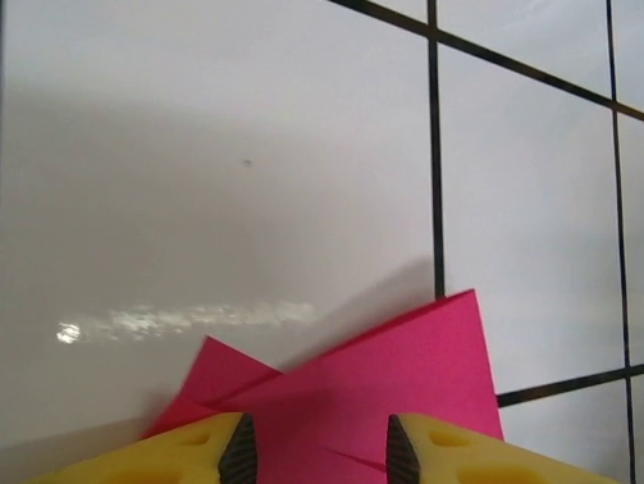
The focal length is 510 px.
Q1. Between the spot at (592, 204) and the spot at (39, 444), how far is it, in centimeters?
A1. 17.8

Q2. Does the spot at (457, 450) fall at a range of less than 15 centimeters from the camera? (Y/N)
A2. Y

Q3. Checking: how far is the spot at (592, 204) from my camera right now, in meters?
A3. 0.179

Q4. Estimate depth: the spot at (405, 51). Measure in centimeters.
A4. 13.0

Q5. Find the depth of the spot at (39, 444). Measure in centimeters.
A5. 7.7

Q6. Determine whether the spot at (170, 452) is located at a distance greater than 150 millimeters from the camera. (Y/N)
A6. N

